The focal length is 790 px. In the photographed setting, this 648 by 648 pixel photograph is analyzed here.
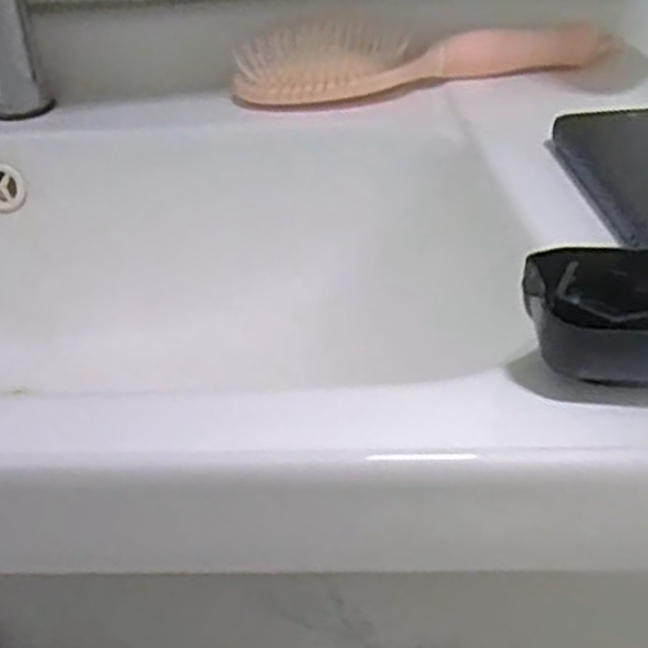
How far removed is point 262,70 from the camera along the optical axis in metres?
0.51

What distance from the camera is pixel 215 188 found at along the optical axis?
53.1cm

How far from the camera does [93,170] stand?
0.53 m

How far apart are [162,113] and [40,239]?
113 millimetres

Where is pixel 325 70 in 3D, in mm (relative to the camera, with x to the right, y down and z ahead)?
(-3, -147, 519)

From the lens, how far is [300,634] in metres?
0.27

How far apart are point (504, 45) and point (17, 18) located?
30.2 cm

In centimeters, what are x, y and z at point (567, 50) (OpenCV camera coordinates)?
(14.9, -16.4, 55.5)

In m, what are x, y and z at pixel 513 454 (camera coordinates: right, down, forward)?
(0.047, 0.035, 0.202)

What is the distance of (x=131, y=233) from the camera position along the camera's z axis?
52.8 centimetres

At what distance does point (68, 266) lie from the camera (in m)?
0.53

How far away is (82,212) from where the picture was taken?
0.52 m

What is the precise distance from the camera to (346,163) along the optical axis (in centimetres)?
51.0

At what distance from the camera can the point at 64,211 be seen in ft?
1.71
